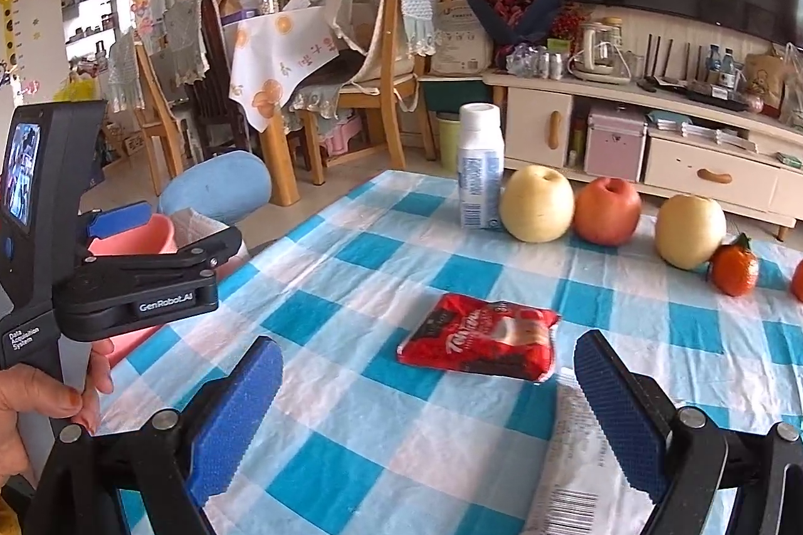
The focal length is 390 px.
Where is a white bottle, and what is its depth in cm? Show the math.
Position in the image: (481, 168)
Opposite edges: (457, 166), (503, 166)
Size in pixels = 503 - 457 = 46 px
Physical size ≈ 4.8 cm
Depth = focal length * physical size / size in pixels = 390 * 4.8 / 46 = 40.7 cm
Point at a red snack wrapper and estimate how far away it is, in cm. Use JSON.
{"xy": [484, 337], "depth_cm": 26.7}
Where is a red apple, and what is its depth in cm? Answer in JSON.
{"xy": [609, 212], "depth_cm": 36.0}
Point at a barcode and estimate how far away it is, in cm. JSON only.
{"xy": [578, 500], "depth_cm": 15.5}
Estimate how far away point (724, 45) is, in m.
1.076
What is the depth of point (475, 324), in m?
0.286
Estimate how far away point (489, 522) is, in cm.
16.8
